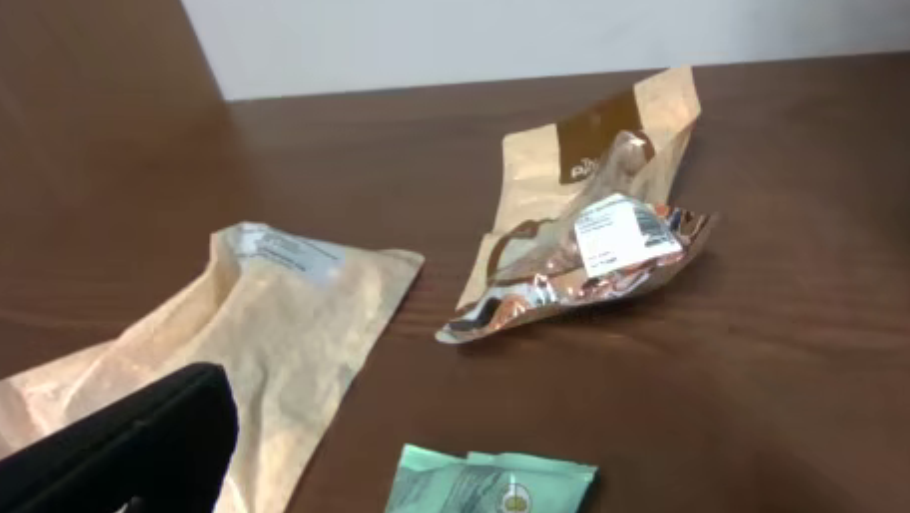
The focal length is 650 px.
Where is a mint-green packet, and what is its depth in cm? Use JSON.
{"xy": [485, 492], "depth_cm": 23.2}
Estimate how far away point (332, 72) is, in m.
0.699
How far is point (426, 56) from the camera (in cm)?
66.6
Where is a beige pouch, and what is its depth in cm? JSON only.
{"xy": [286, 308], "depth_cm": 35.1}
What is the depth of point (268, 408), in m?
0.317
